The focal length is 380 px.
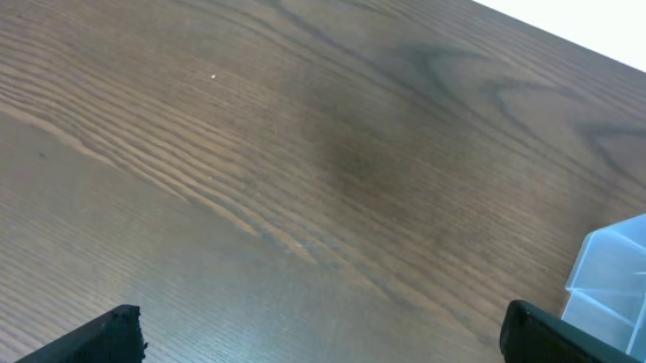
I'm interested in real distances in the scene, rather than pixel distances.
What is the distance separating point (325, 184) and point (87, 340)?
30.7 centimetres

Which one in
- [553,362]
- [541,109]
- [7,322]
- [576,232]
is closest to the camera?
[553,362]

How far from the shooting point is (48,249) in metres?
0.336

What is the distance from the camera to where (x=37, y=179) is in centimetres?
35.2

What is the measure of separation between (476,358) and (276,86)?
328 mm

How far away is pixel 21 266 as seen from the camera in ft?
1.083

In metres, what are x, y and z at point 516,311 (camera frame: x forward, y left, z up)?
(0.089, -0.046, -0.031)

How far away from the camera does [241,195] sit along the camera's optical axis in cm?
36.4

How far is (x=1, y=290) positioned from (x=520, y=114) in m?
0.536

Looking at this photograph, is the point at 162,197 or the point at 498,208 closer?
the point at 162,197

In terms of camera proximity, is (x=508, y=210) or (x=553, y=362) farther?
(x=508, y=210)

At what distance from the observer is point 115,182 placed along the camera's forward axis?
0.358 m

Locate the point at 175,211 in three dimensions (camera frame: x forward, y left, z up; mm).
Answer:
(355, 141, -29)

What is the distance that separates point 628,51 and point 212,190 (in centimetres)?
48.0

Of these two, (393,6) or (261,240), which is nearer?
(261,240)

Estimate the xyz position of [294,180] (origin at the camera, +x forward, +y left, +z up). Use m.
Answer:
(0.373, 0.029, 0.001)

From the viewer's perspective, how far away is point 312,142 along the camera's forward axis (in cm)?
38.5

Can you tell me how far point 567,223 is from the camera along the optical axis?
15.11 inches

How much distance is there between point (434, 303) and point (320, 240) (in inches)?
4.77

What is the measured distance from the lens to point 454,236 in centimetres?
37.0

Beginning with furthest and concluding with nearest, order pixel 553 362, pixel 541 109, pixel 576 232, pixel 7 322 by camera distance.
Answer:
pixel 541 109 → pixel 576 232 → pixel 7 322 → pixel 553 362

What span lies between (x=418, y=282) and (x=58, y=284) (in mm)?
329

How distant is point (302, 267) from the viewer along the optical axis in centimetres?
35.0
